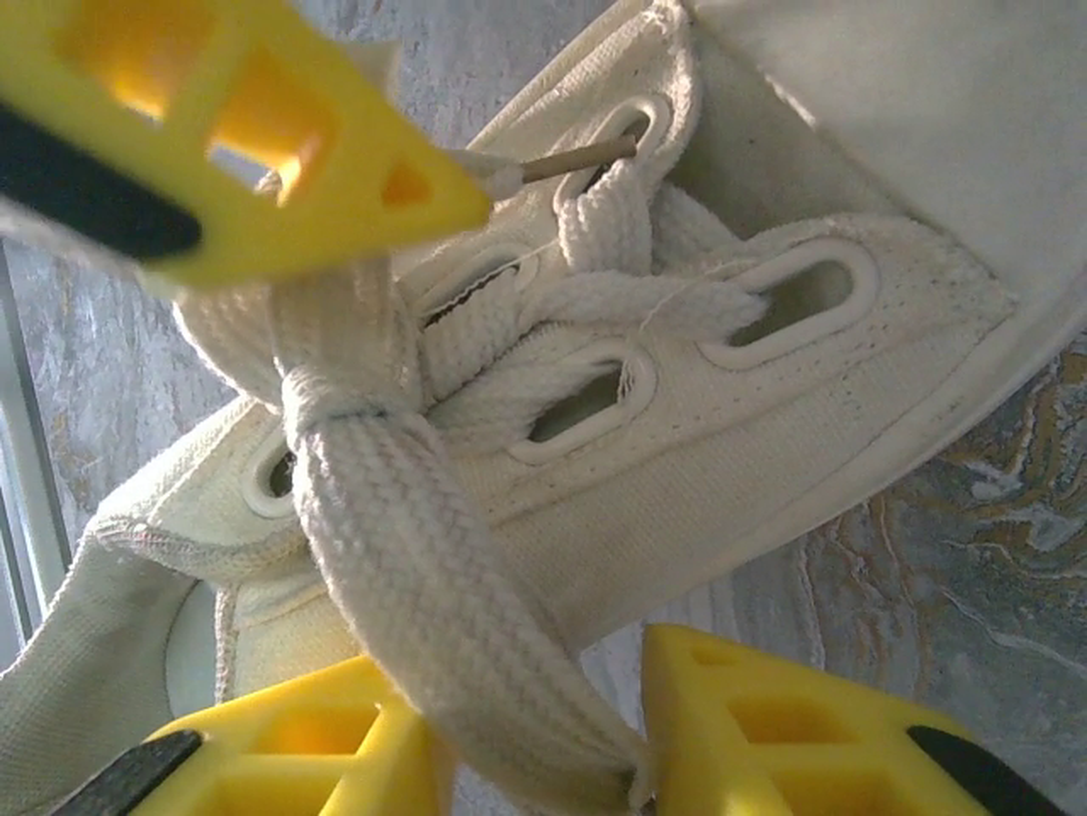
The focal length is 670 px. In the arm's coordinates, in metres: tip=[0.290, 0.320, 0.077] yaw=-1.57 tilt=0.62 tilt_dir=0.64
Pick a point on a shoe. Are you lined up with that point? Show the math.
Shoe: at (688, 349)
Going straight down, the gripper lands at: (553, 660)
Gap right in the image ≈ 0.020 m
Gap up in the image ≈ 0.043 m
Image right, in the arm's axes = (cos(yaw), sin(yaw)) = (cos(-1.57), sin(-1.57)) = (0.001, -1.000)
Image up, in the arm's axes = (-sin(yaw), cos(yaw)) = (1.000, 0.001)
Move = gap right × image right + gap up × image up = 0.020 × (0.001, -1.000) + 0.043 × (1.000, 0.001) = (0.043, -0.020) m
New position = tip + move = (0.290, 0.320) + (0.043, -0.020) = (0.333, 0.300) m
Length of the move = √(0.043² + (-0.020)²) = 0.047 m
Lined up (within 0.02 m)? 0.047 ≥ 0.02, so no
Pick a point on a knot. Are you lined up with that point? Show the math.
Knot: at (318, 398)
Going straight down, the gripper lands at: (553, 660)
Gap right in the image ≈ -0.014 m
Gap up in the image ≈ 0.035 m
Image right, in the arm's axes = (cos(yaw), sin(yaw)) = (cos(-1.57), sin(-1.57)) = (0.001, -1.000)
Image up, in the arm's axes = (-sin(yaw), cos(yaw)) = (1.000, 0.001)
Move = gap right × image right + gap up × image up = -0.014 × (0.001, -1.000) + 0.035 × (1.000, 0.001) = (0.035, 0.014) m
New position = tip + move = (0.290, 0.320) + (0.035, 0.014) = (0.325, 0.334) m
Length of the move = √(0.035² + 0.014²) = 0.038 m
Lined up (within 0.02 m)? 0.038 ≥ 0.02, so no
